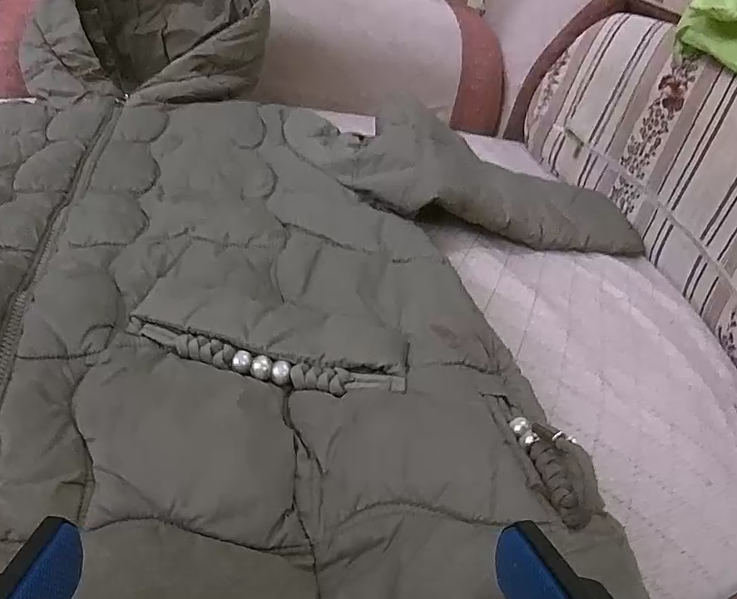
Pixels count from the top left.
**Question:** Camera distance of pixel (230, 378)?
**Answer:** 220 millimetres

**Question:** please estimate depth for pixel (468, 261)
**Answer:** 437 millimetres

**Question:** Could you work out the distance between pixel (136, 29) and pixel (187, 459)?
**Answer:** 568 millimetres

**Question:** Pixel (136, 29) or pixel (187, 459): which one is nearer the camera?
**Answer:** Pixel (187, 459)

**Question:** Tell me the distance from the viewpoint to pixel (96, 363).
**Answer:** 205 millimetres

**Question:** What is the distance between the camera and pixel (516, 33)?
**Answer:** 810 millimetres

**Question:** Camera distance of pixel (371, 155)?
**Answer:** 429 millimetres

